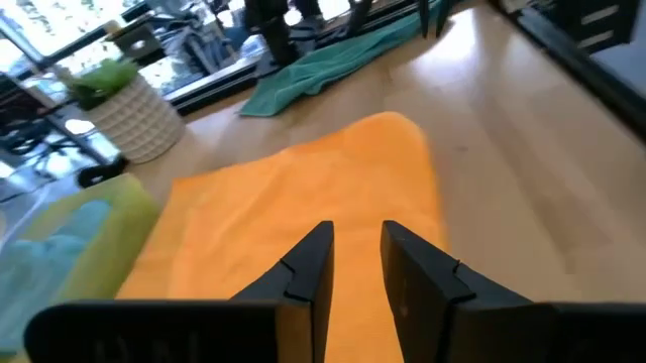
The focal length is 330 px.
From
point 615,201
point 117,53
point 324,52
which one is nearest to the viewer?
point 615,201

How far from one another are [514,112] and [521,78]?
6.1 centimetres

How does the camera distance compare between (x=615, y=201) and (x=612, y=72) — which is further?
(x=612, y=72)

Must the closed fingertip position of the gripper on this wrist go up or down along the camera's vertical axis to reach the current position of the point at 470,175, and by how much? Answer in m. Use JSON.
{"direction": "up", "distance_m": 0.028}

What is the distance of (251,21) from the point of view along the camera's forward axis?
1.892ft

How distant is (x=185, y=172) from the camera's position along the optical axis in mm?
535

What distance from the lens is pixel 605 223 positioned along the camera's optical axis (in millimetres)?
228

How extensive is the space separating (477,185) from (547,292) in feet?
0.350

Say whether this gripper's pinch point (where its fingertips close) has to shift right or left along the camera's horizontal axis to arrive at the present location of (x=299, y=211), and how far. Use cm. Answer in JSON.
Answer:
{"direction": "left", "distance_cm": 4.0}

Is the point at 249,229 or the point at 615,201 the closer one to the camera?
the point at 615,201

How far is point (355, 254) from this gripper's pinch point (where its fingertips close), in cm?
19.1

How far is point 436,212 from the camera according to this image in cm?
29.0

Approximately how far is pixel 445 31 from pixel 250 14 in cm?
33.0

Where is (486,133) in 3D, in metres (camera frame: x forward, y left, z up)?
(0.329, -0.162, 0.052)

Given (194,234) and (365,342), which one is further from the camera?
(194,234)

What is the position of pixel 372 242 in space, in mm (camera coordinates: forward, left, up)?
(296, -43, -52)

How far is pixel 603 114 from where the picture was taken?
289 millimetres

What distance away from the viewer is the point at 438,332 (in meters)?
0.064

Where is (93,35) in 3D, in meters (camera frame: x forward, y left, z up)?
(3.074, 2.214, 1.424)

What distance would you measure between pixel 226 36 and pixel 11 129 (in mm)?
1505

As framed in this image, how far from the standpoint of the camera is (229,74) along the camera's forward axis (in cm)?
71.3

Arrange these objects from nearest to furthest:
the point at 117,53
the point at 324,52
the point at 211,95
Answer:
the point at 324,52 < the point at 211,95 < the point at 117,53

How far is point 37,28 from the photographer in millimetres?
3036

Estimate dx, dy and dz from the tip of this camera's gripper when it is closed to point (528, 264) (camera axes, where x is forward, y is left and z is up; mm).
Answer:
(120, -134, -37)

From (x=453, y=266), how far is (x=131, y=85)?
0.634 m

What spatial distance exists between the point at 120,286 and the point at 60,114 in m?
2.203

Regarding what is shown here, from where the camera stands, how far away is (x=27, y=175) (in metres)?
3.644
